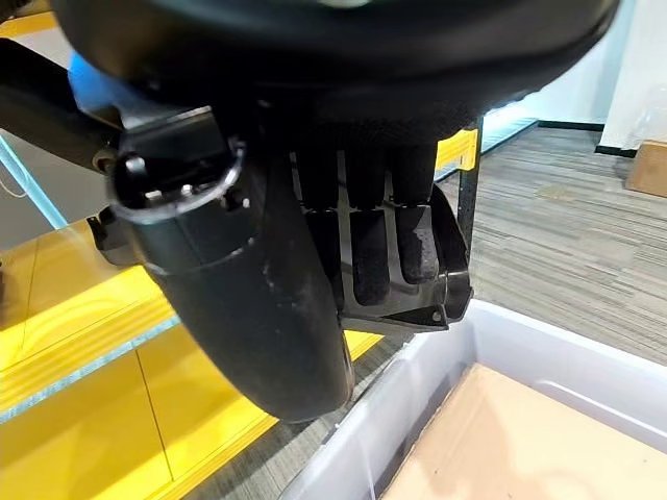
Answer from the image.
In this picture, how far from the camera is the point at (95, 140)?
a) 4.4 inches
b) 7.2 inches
b) 7.2 inches
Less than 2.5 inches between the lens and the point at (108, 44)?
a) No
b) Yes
b) Yes
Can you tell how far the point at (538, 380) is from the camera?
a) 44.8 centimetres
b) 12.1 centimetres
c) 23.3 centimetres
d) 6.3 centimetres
a) 44.8 centimetres
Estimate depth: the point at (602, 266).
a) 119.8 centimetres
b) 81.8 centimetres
a) 119.8 centimetres
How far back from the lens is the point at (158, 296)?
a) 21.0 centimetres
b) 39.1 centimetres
b) 39.1 centimetres
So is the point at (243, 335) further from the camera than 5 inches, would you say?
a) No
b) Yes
a) No
